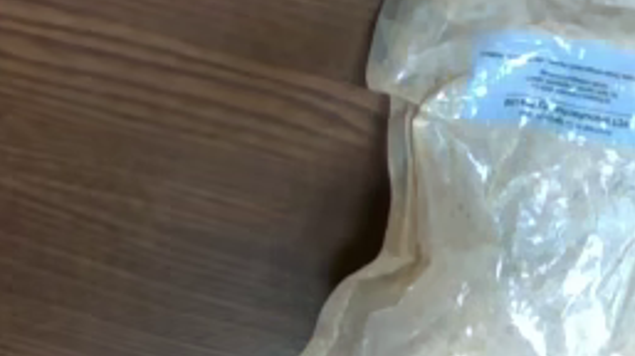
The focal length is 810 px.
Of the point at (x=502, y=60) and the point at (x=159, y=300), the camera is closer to the point at (x=502, y=60).
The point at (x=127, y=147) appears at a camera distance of fourteen inches.
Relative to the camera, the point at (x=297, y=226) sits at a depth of thirteen inches.
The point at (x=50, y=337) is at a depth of fourteen inches.
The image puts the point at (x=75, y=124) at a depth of fourteen inches.
